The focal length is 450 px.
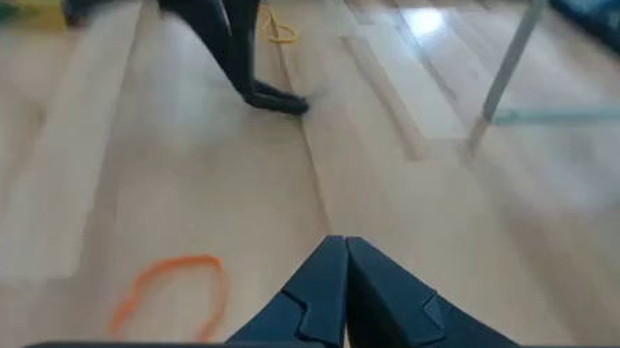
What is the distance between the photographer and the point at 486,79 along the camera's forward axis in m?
0.44

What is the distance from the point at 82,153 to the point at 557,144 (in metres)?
0.36

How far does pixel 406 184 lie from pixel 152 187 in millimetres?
167

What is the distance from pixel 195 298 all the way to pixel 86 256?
6.6cm

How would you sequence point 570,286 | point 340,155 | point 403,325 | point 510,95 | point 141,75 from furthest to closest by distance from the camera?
point 510,95, point 141,75, point 340,155, point 570,286, point 403,325

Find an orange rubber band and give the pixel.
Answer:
(169, 292)

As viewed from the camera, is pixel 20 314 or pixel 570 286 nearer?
pixel 20 314

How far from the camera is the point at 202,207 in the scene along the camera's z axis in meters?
0.27

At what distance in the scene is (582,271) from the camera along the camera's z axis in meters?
0.27

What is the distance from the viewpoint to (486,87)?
1.394ft

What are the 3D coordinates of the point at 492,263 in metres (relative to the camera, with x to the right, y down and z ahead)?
(0.108, 0.053, 0.264)

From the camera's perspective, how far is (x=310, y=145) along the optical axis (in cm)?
32.9

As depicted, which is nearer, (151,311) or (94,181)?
(151,311)

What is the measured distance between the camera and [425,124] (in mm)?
366

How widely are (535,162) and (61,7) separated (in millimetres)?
431

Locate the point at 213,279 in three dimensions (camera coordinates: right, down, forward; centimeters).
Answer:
(-5.1, 5.6, 23.5)

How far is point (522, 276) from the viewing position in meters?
0.26

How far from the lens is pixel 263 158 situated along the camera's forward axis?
1.025 feet
